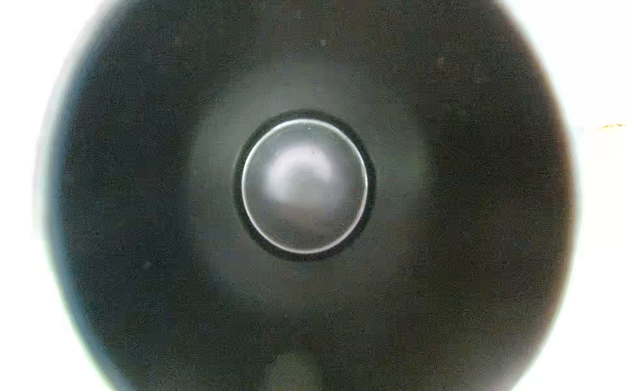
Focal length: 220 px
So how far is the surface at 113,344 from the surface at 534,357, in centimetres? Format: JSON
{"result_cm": 10.4}

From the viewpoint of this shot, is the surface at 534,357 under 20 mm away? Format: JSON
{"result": false}

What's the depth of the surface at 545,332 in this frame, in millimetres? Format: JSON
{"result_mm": 52}

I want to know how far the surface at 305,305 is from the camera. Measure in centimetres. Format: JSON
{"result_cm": 10.3}

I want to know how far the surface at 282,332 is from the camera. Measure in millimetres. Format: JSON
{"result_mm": 92}

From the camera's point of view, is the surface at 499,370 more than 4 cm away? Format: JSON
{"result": true}

